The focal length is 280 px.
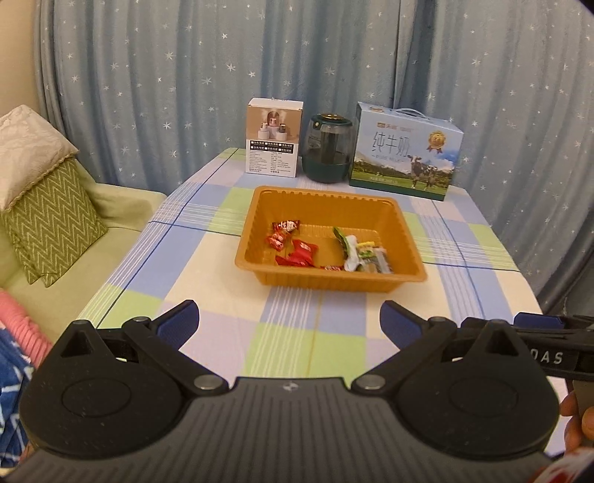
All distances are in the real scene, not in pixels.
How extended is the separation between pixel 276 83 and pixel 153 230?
59.3cm

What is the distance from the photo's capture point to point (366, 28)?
1.920 feet

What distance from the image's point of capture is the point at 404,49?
23.60 inches

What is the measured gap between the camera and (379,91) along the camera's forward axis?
68.4cm

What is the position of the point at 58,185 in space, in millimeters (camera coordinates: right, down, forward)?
(-879, -189, 766)

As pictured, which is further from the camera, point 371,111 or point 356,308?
point 371,111

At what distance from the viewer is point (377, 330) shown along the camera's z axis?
1.200 feet

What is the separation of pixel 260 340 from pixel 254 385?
305 mm

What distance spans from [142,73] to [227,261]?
880 millimetres

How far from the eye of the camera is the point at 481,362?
0.189 feet

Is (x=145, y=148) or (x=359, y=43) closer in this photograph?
(x=359, y=43)

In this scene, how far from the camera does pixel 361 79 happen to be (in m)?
0.682

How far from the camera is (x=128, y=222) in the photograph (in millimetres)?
1025

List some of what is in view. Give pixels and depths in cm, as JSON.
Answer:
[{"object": "white box", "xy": [274, 138], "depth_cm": 66.5}]

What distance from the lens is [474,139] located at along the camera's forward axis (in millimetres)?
731

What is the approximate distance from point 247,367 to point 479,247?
0.550 metres

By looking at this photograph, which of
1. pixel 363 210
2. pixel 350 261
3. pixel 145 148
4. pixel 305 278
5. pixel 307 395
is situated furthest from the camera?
pixel 145 148

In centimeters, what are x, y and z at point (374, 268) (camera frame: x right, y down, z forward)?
(13.3, 5.3, 42.1)
